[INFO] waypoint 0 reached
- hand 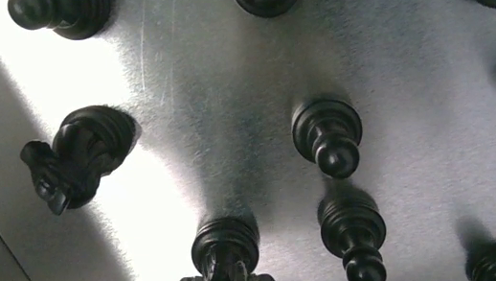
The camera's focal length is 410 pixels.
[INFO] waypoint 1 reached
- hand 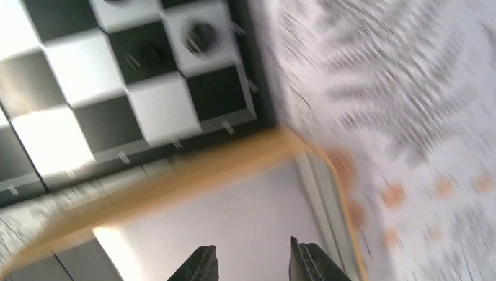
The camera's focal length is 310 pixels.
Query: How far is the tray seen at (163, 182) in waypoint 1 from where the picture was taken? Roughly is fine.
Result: It's roughly 177 mm from the lens.
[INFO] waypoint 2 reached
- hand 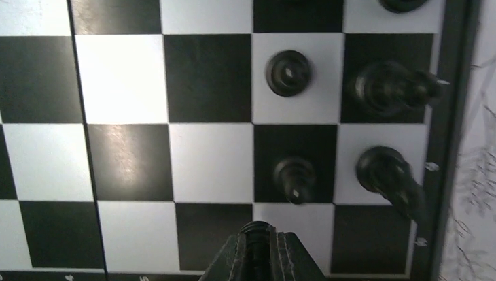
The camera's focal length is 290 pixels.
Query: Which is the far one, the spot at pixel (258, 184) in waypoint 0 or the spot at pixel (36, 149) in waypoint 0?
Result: The more distant is the spot at pixel (258, 184) in waypoint 0.
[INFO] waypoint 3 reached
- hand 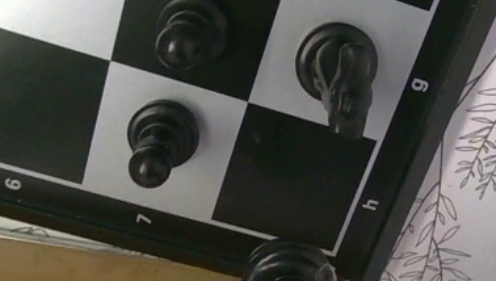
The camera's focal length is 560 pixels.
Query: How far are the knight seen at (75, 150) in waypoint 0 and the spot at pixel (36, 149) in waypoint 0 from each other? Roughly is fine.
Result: Somewhere around 8 mm.
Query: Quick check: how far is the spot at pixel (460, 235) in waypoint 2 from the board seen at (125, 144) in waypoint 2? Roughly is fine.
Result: approx 152 mm
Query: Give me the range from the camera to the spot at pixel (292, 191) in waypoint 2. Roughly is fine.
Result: The depth is 90 mm.
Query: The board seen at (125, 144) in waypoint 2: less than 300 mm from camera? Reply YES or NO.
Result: YES.
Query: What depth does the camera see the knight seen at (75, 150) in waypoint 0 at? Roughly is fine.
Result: Close to 87 mm.
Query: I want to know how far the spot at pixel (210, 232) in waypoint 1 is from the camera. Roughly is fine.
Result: Close to 217 mm.
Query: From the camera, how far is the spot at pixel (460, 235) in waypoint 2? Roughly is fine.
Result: Close to 129 mm.
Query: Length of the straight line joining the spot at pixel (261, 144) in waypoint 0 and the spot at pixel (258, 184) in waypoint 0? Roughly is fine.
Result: Roughly 11 mm in a straight line.
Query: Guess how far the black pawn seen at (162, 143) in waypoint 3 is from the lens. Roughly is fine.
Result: Looks like 118 mm.
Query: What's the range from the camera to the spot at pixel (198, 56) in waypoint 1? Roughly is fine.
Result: Looks like 171 mm.
